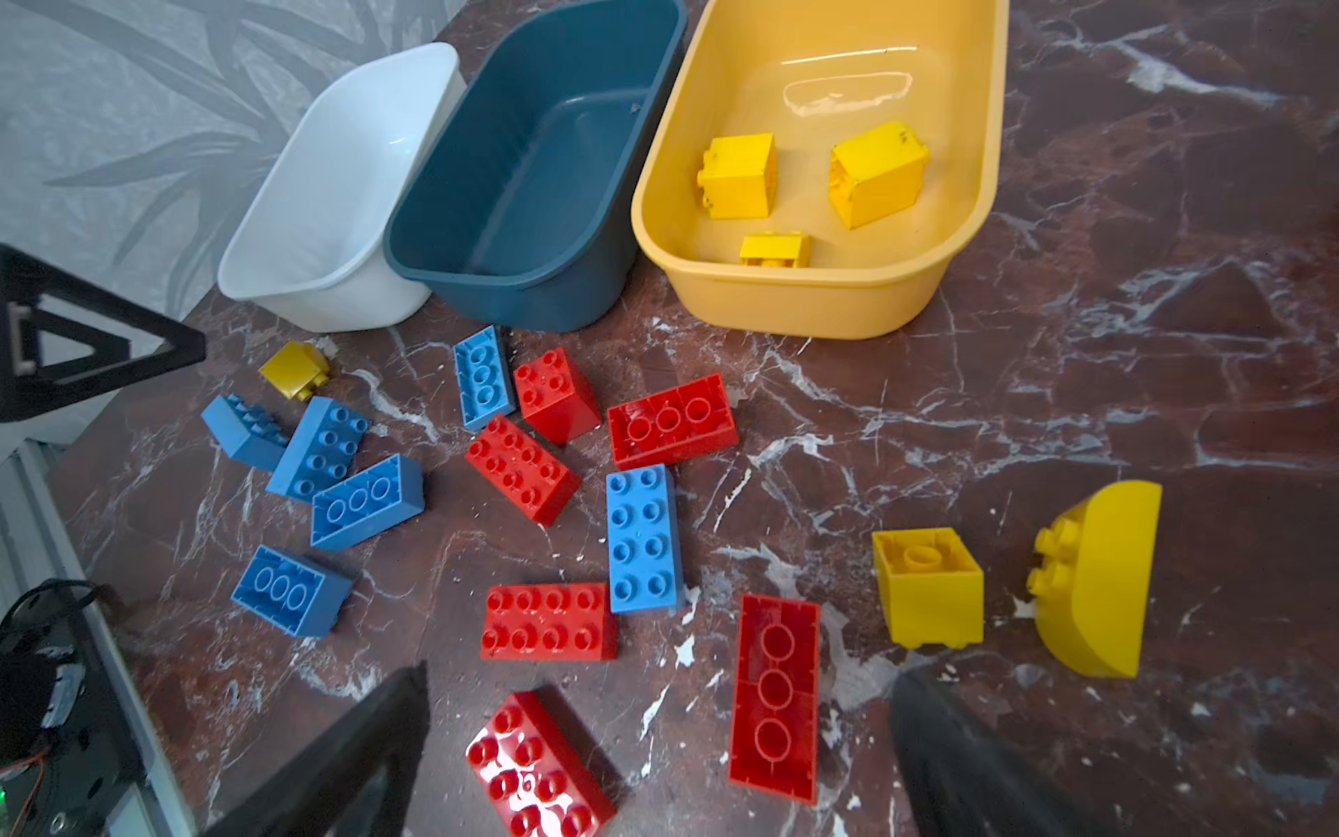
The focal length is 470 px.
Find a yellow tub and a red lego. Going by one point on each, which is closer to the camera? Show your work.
Yellow tub: pixel (806, 71), depth: about 33.9 cm
Red lego: pixel (774, 725), depth: about 18.1 cm
Comparison: 18.1 < 33.9
Answer: red lego
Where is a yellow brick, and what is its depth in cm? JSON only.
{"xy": [881, 161], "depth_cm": 25.3}
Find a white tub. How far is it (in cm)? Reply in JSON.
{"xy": [304, 263], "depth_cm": 41.5}
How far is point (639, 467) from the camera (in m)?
0.247
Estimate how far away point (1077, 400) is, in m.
0.212
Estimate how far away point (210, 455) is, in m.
0.380
